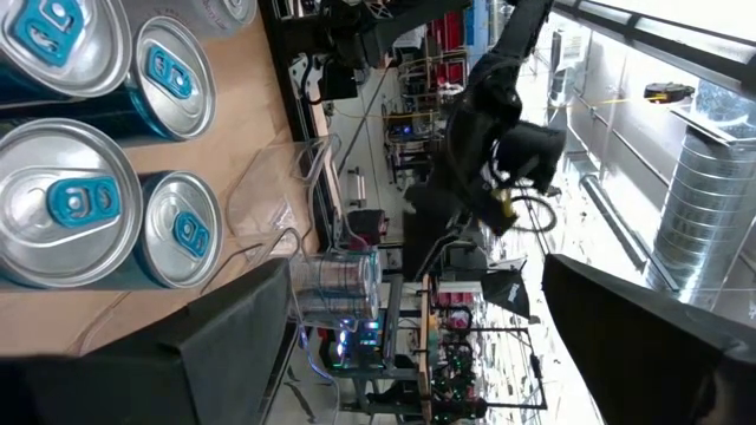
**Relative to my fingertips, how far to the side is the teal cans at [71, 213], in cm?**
left 10.5

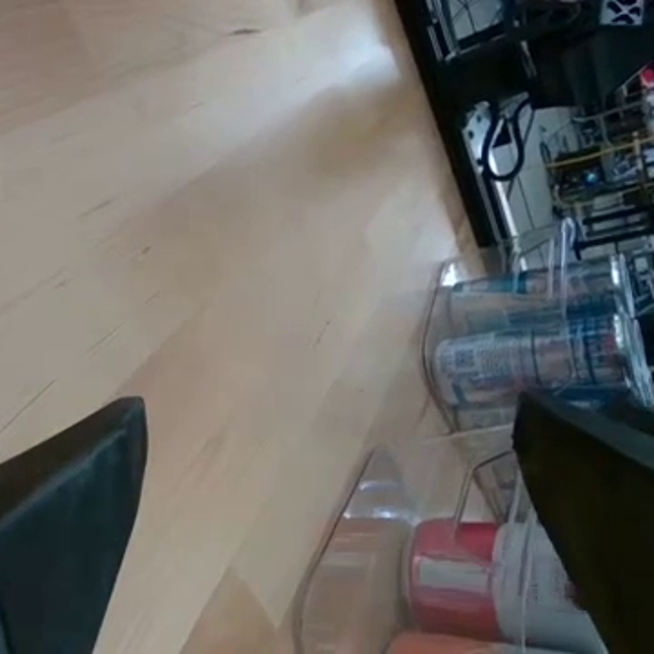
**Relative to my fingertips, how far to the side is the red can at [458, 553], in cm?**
right 9.9

